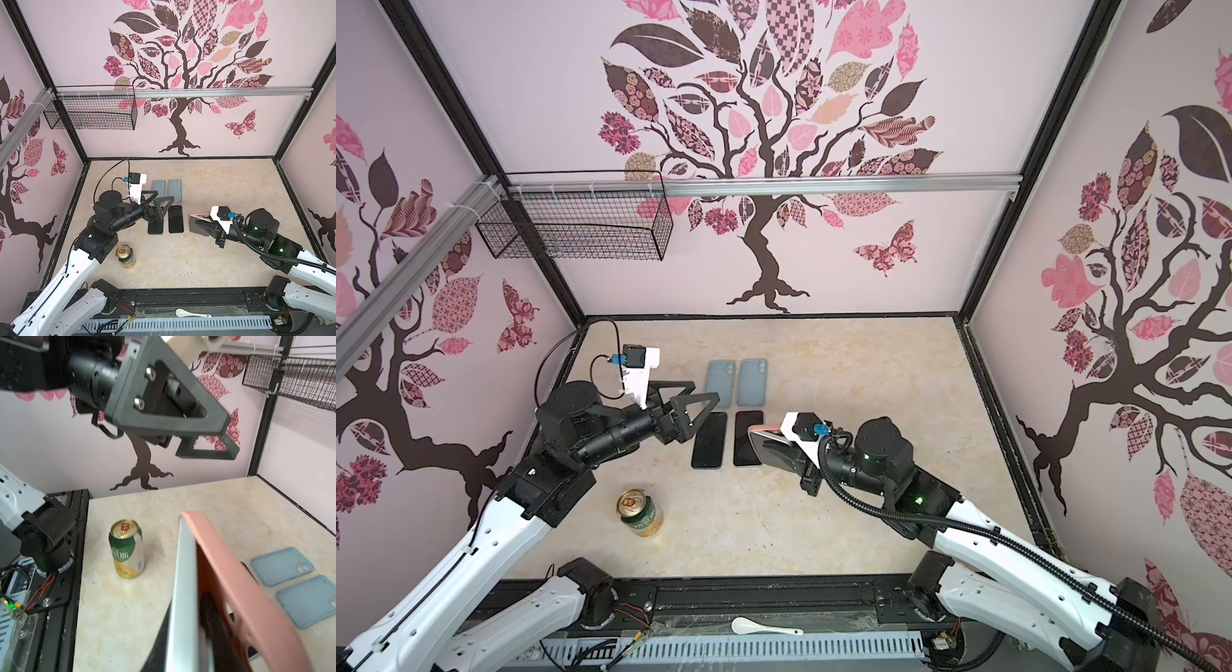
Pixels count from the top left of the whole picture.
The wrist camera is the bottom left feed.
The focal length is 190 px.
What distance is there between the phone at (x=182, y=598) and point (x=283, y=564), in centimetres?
roughly 49.7 centimetres
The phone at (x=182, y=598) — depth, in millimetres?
roughly 60 millimetres
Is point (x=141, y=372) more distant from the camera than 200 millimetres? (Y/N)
N
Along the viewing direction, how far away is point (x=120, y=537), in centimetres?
roughly 38.1 centimetres
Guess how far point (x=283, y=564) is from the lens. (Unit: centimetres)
roughly 44.7 centimetres
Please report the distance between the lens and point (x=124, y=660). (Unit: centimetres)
roughly 32.6 centimetres
